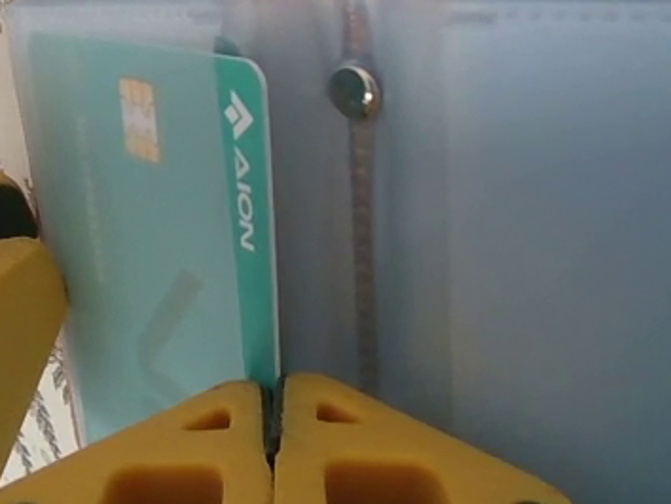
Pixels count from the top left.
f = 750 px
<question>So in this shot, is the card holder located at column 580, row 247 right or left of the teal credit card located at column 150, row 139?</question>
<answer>right</answer>
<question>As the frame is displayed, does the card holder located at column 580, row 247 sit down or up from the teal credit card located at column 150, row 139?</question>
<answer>down</answer>
